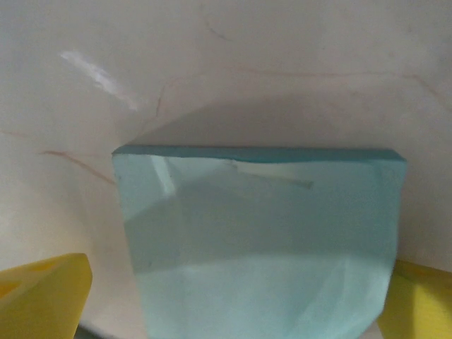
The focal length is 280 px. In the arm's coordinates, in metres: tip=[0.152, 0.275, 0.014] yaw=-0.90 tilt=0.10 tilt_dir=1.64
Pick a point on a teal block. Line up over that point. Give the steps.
Teal block: at (258, 240)
Spot straight below the gripper: (228, 268)
Gap right in the image ~ 0.008 m
Gap up in the image ~ 0.020 m
Image right, in the arm's axes = (cos(yaw), sin(yaw)) = (cos(-0.90), sin(-0.90)) = (0.622, -0.783)
Image up, in the arm's axes = (-sin(yaw), cos(yaw)) = (0.783, 0.622)
Move = gap right * image right + gap up * image up = 0.008 * (0.622, -0.783) + 0.020 * (0.783, 0.622) = (0.021, 0.006) m
New position = tip + move = (0.152, 0.275) + (0.021, 0.006) = (0.173, 0.281) m
Distance to move = sqrt(0.021**2 + 0.006**2) = 0.022 m
Already lined up (within 0.02 m)? 0.022 >= 0.02, so no
